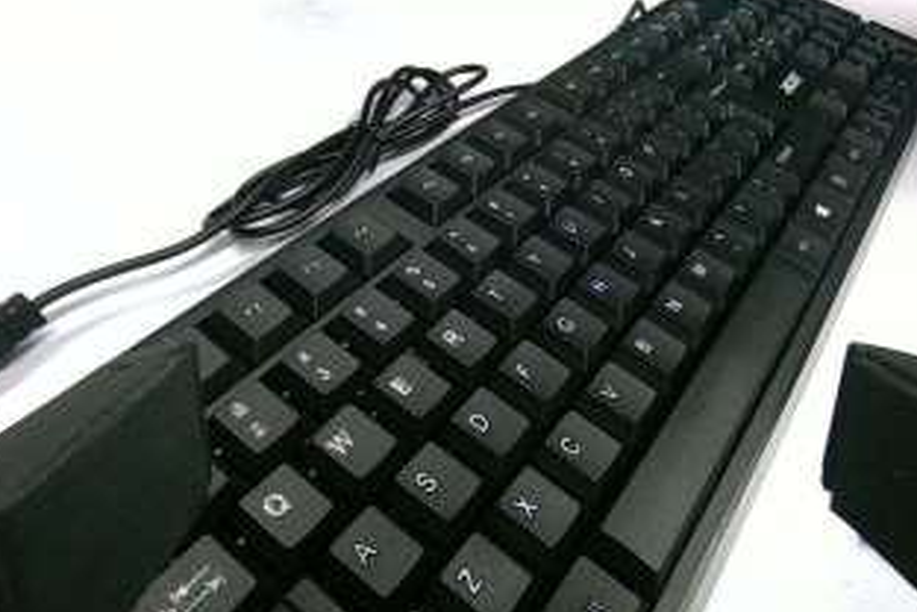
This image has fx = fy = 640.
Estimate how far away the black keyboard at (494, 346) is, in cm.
16.2
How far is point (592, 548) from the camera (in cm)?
13.3
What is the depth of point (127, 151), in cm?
21.8
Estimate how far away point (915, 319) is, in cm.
21.4
